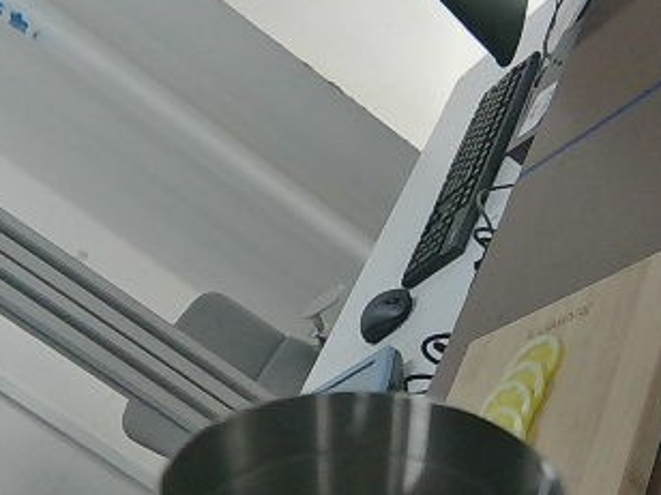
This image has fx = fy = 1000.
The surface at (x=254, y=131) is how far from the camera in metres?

2.75

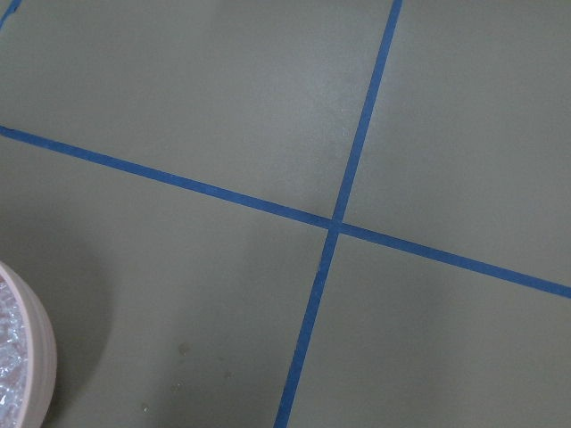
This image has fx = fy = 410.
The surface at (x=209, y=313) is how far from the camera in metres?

0.36

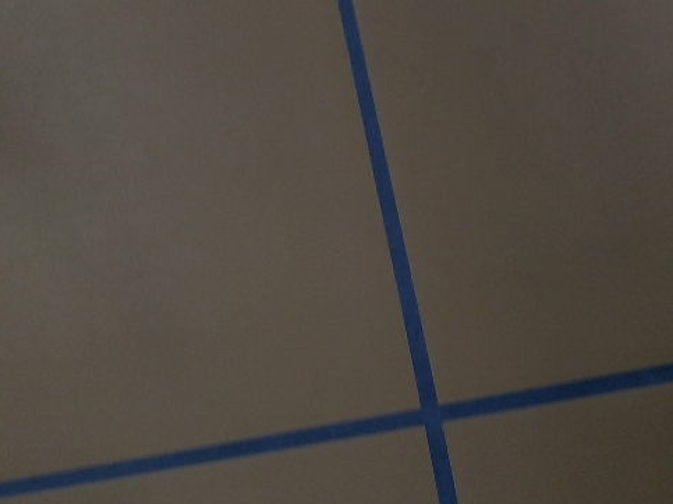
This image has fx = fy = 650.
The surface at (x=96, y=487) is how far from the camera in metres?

0.39

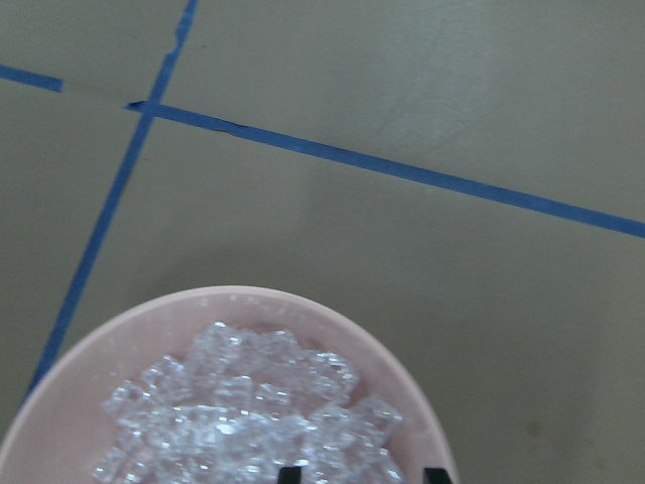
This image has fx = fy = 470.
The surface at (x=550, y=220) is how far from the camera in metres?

0.31

